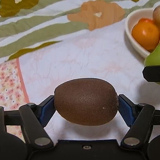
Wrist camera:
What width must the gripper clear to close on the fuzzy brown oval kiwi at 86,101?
Looks like 6.1 centimeters.
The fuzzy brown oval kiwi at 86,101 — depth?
12.6 centimeters or so.
